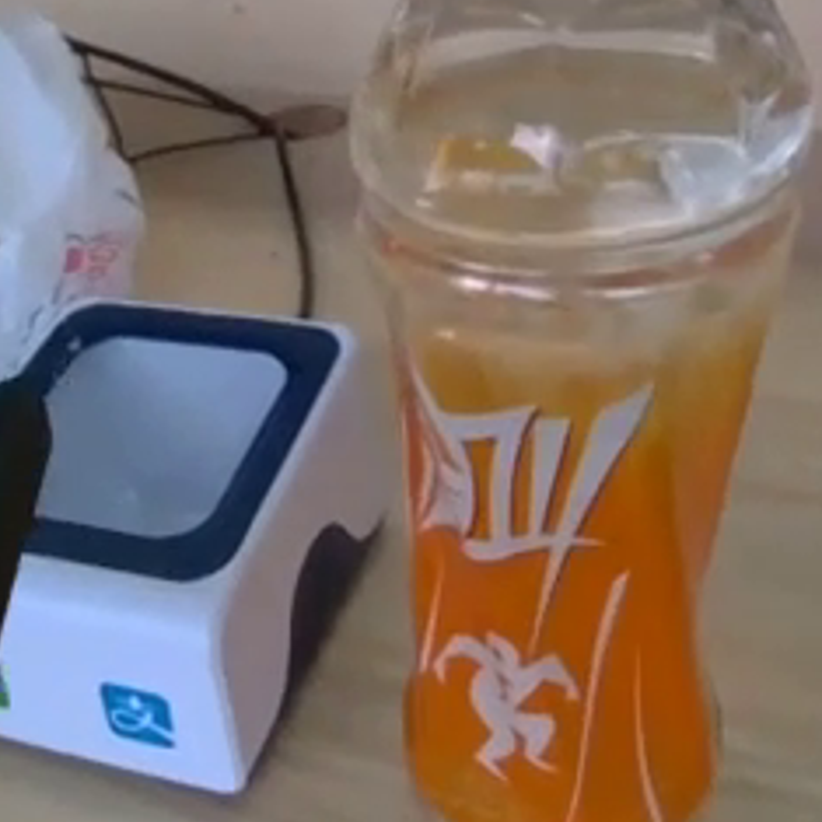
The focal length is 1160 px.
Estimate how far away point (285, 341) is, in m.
0.32
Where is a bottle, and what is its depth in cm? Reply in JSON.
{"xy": [578, 124], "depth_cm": 14.9}
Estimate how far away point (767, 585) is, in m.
0.33
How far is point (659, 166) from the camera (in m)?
0.15
